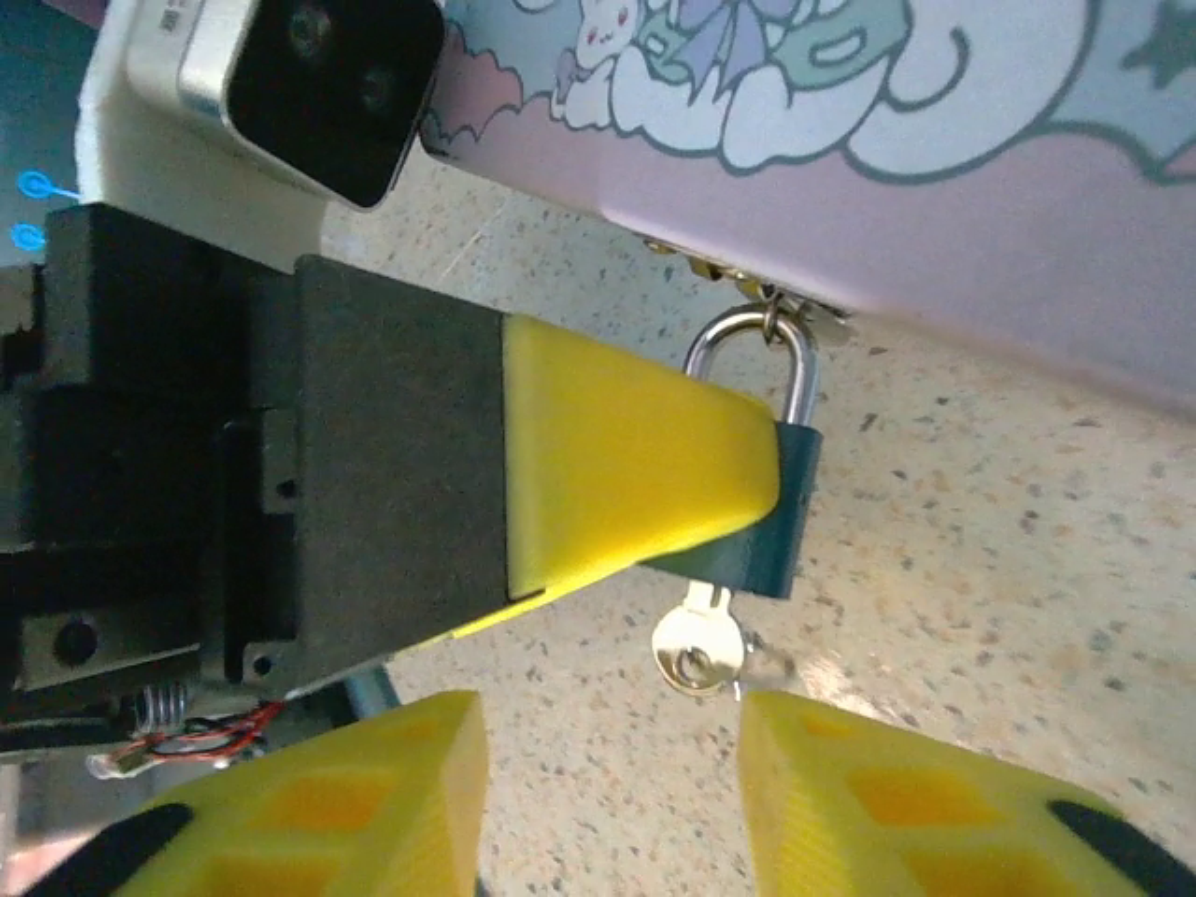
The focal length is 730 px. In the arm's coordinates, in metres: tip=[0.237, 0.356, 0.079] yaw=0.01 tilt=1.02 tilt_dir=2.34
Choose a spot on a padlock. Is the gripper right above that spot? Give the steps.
Padlock: pixel (782, 520)
Spot straight below the gripper: (887, 686)
Gap right in the image ~ 0.015 m, after correcting for the viewing angle (in raw pixels, the point is left of the landing spot)
Gap up in the image ~ 0.027 m
Image right, in the arm's axes = (cos(yaw), sin(yaw)) = (cos(0.01), sin(0.01)) = (1.000, 0.010)
Image up, in the arm's axes = (-sin(yaw), cos(yaw)) = (-0.010, 1.000)
Move = gap right * image right + gap up * image up = 0.015 * (1.000, 0.010) + 0.027 * (-0.010, 1.000) = (0.015, 0.027) m
New position = tip + move = (0.237, 0.356) + (0.015, 0.027) = (0.252, 0.383) m
Length of the move = sqrt(0.015**2 + 0.027**2) = 0.031 m
Lined up (within 0.02 m)? 0.031 >= 0.02, so no
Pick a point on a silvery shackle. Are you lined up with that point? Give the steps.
Silvery shackle: pixel (804, 384)
Spot straight below the gripper: (887, 686)
Gap right in the image ~ 0.019 m, after correcting for the viewing angle (in raw pixels, the point is left of the landing spot)
Gap up in the image ~ 0.045 m
Image right, in the arm's axes = (cos(yaw), sin(yaw)) = (cos(0.01), sin(0.01)) = (1.000, 0.010)
Image up, in the arm's axes = (-sin(yaw), cos(yaw)) = (-0.010, 1.000)
Move = gap right * image right + gap up * image up = 0.019 * (1.000, 0.010) + 0.045 * (-0.010, 1.000) = (0.019, 0.045) m
New position = tip + move = (0.237, 0.356) + (0.019, 0.045) = (0.256, 0.401) m
Length of the move = sqrt(0.019**2 + 0.045**2) = 0.049 m
Lined up (within 0.02 m)? 0.049 >= 0.02, so no
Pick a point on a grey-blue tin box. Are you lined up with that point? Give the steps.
Grey-blue tin box: pixel (972, 206)
Spot straight below the gripper: (887, 686)
Gap right in the image ~ 0.052 m
Gap up in the image ~ 0.047 m
Image right, in the arm's axes = (cos(yaw), sin(yaw)) = (cos(0.01), sin(0.01)) = (1.000, 0.010)
Image up, in the arm's axes = (-sin(yaw), cos(yaw)) = (-0.010, 1.000)
Move = gap right * image right + gap up * image up = 0.052 * (1.000, 0.010) + 0.047 * (-0.010, 1.000) = (0.052, 0.048) m
New position = tip + move = (0.237, 0.356) + (0.052, 0.048) = (0.289, 0.404) m
Length of the move = sqrt(0.052**2 + 0.048**2) = 0.071 m
Lined up (within 0.02 m)? 0.071 >= 0.02, so no
